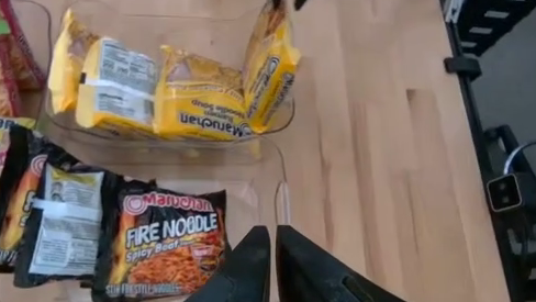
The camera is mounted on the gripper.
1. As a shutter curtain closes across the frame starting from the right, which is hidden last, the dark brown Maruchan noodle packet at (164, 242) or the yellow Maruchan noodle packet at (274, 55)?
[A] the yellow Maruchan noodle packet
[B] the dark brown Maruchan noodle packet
[B]
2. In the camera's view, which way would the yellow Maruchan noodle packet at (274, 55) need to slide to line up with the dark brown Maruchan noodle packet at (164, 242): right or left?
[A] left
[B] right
[A]
